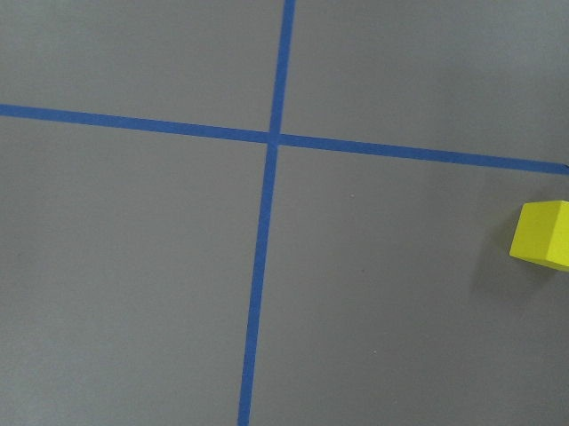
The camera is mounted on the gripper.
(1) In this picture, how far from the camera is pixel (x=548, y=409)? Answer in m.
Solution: From the viewpoint of this photo, pixel (x=548, y=409) is 0.369 m away.
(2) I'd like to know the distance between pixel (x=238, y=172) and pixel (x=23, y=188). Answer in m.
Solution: Between pixel (x=238, y=172) and pixel (x=23, y=188), the distance is 0.186 m.
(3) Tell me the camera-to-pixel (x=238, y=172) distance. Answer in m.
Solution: The estimated depth of pixel (x=238, y=172) from the camera is 0.361 m.
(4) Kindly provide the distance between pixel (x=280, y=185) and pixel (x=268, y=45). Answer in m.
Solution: The segment joining pixel (x=280, y=185) and pixel (x=268, y=45) has a length of 0.124 m.
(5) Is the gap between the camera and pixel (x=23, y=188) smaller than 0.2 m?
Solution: no
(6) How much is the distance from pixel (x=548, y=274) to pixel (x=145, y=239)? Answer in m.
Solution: The actual distance between pixel (x=548, y=274) and pixel (x=145, y=239) is close to 0.361 m.
